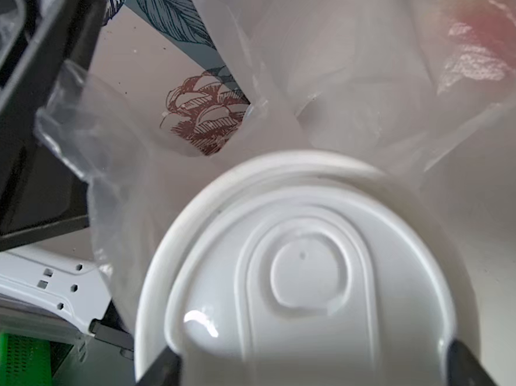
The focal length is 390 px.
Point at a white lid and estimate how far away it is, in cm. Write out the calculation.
Position in the image: (311, 321)
Opposite edges: (165, 335), (456, 331)
Size in pixels = √((456 - 165)² + (335 - 331)²) = 291 px
Actual size ≈ 6.6 cm
Distance = focal length × actual size / size in pixels = 390 × 6.6 / 291 = 8.8 cm
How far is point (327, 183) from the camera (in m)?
0.092
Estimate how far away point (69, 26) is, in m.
0.089
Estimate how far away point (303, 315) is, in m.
0.089
